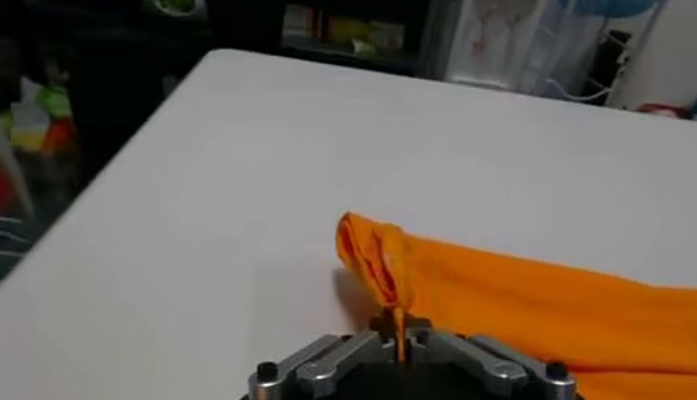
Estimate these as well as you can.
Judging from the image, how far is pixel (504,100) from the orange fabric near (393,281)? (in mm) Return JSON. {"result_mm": 460}
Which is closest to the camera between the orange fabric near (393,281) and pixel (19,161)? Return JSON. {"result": "orange fabric near (393,281)"}
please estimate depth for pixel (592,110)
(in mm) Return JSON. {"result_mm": 632}
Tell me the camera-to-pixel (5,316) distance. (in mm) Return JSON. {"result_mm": 249}
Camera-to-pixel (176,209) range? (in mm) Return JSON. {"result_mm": 343}
